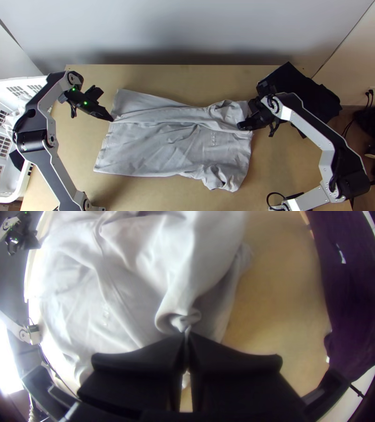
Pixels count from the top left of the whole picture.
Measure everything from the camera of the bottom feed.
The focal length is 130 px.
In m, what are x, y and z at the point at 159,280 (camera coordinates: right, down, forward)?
(-0.031, -0.022, 0.141)

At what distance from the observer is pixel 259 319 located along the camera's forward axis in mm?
143

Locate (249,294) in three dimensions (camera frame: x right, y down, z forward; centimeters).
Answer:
(7.1, -0.7, 14.4)

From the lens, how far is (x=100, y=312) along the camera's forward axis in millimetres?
167

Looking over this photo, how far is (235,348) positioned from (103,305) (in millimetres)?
187

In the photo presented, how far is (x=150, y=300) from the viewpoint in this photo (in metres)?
0.15

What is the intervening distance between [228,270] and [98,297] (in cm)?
17.8

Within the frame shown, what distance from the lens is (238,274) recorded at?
14.4 cm

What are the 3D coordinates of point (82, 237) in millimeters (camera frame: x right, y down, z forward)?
(-188, -112, 163)

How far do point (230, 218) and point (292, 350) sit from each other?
0.633ft

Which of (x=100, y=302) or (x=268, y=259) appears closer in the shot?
(x=268, y=259)

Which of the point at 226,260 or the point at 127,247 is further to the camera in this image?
the point at 127,247

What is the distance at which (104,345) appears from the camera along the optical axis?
0.17m

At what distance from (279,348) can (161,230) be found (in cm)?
20.9

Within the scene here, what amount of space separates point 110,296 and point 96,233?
11.0 cm

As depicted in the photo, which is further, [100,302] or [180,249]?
[100,302]

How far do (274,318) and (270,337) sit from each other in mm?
25

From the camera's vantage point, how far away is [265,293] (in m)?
0.14

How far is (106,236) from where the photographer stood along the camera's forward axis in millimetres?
152

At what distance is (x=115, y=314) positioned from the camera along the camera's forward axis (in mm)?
156

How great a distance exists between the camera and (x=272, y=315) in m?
0.14
